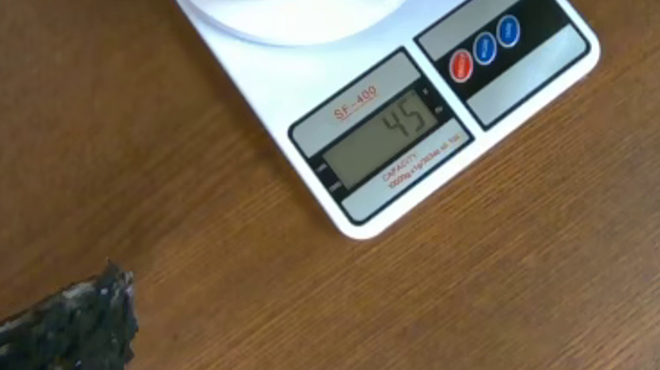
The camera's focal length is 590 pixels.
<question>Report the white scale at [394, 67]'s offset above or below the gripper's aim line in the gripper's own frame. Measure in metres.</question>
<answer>down: 0.032 metres</answer>
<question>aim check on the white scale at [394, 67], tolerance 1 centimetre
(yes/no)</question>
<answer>no</answer>
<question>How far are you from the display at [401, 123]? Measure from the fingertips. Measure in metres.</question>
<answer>0.178 metres</answer>
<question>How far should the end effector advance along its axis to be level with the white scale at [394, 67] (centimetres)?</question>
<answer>18.5 centimetres</answer>
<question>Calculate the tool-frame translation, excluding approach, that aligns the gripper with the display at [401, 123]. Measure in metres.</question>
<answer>left: 0.005 metres and down: 0.054 metres</answer>
